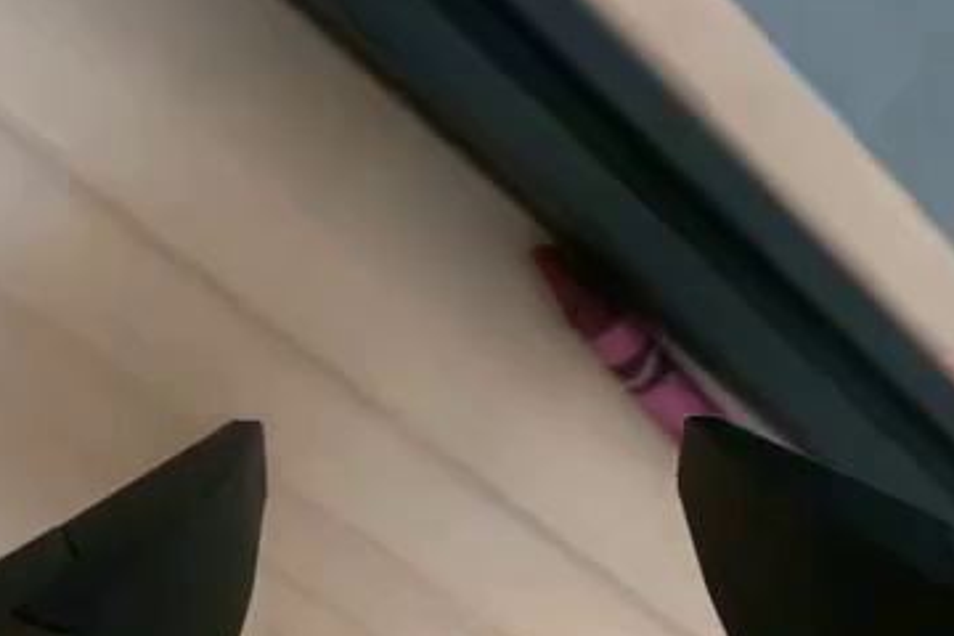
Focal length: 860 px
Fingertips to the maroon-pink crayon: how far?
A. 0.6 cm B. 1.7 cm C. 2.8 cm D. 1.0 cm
C
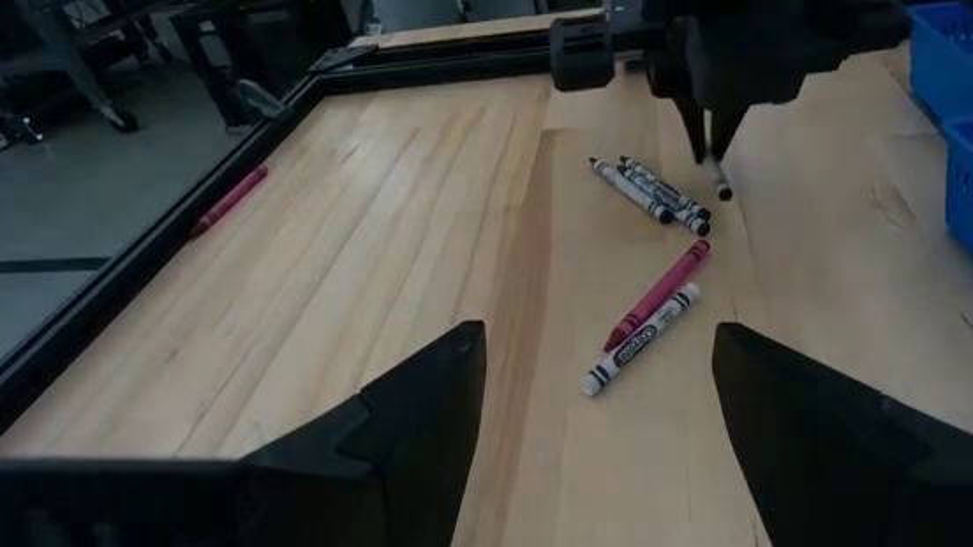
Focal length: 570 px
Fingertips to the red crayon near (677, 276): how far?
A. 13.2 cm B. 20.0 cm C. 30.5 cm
B
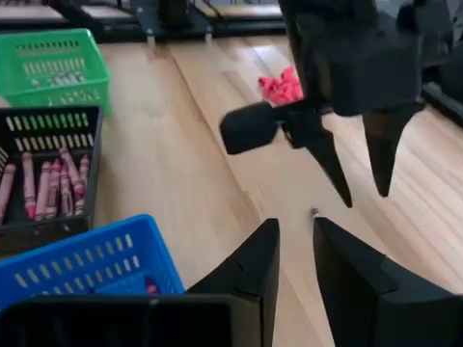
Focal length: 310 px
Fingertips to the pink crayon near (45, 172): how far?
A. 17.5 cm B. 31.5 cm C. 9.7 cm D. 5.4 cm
B
